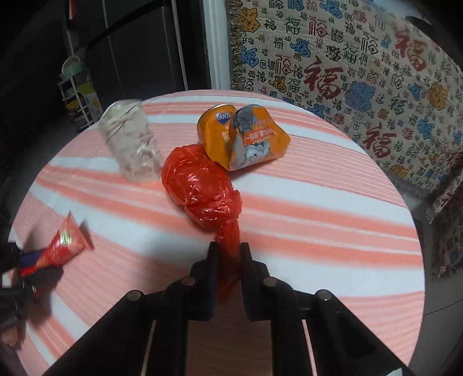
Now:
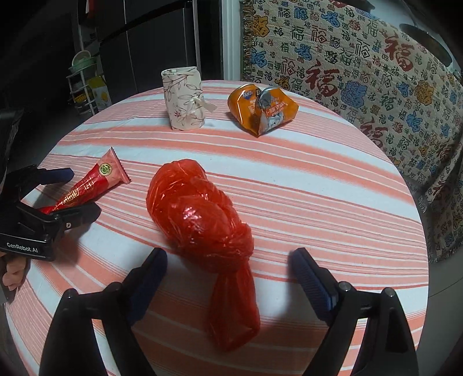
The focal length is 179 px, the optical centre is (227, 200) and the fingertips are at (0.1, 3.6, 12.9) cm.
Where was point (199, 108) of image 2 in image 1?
[152, 158]
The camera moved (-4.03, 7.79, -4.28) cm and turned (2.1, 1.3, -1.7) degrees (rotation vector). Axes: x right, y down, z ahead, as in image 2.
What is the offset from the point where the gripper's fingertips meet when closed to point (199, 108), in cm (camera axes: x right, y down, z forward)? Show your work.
Match in image 1: (152, 158)
Lens distortion: too large to triangulate
Estimated depth ~ 20.0 cm
Right of the camera ~ -3.4 cm
Down from the camera ~ -11.5 cm
From the fingertips = (right, down, depth) - fingertips = (-3.4, -11.5, 20.0) - (0.1, 3.6, 12.9) = (-3.5, -15.1, 7.1) cm
Would the fingertips close on that exact spot? no
